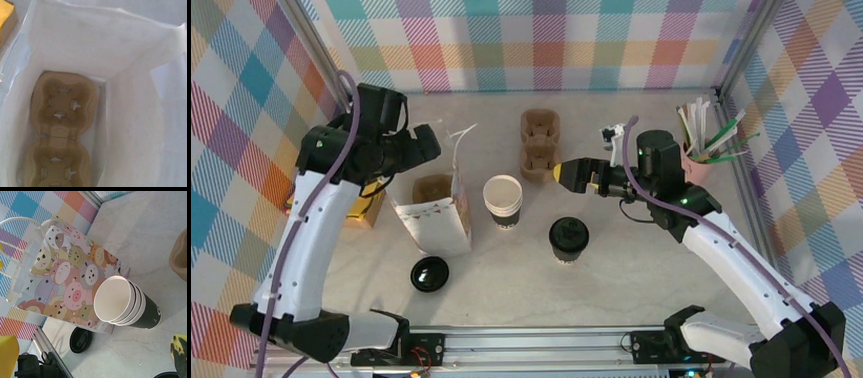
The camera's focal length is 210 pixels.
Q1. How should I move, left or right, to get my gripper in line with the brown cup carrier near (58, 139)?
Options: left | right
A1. left

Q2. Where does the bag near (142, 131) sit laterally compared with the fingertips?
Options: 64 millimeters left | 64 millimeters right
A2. 64 millimeters right

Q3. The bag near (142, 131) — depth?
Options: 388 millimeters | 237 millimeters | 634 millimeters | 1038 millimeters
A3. 237 millimeters

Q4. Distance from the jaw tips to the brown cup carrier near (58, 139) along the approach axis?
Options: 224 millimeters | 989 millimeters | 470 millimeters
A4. 224 millimeters

